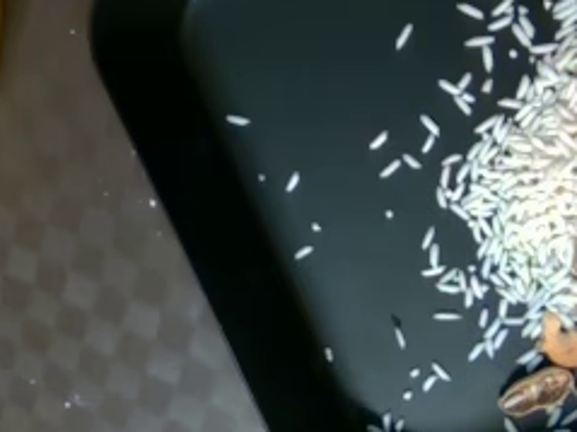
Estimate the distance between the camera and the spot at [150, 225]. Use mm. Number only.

256

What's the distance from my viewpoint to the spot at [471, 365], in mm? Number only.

238

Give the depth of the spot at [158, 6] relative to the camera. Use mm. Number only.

228

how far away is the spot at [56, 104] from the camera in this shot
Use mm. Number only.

257

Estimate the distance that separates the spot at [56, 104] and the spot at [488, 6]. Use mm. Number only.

135

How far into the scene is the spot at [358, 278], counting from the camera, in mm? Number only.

243

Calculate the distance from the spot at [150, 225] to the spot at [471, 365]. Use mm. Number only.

107

